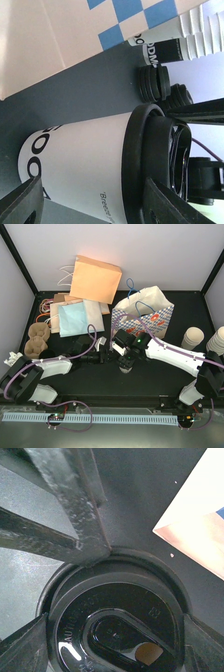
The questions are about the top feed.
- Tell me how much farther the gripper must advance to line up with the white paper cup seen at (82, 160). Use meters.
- 0.024 m
